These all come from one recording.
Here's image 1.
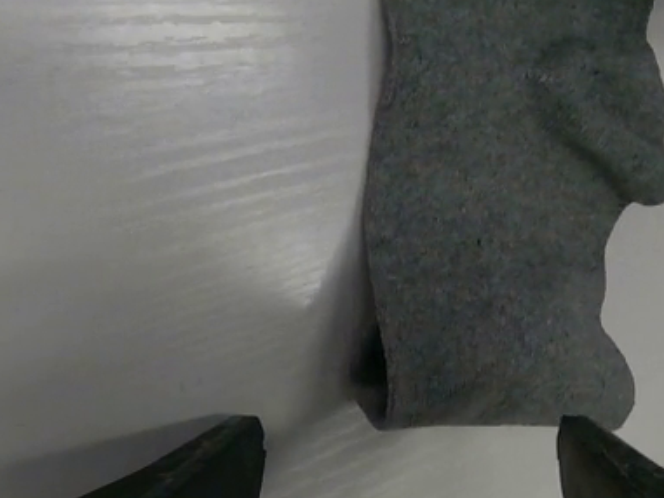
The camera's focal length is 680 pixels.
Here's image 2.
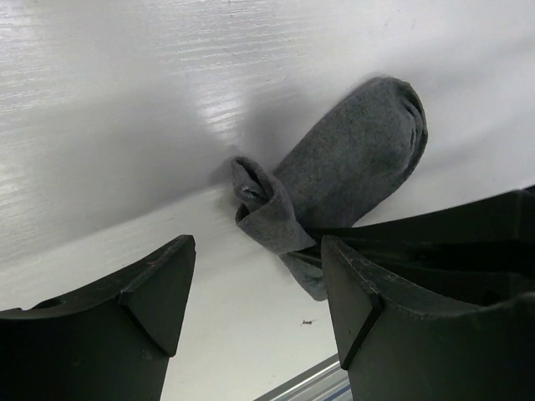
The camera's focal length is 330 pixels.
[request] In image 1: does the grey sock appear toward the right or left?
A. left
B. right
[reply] B
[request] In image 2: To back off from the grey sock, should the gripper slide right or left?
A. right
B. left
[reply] B
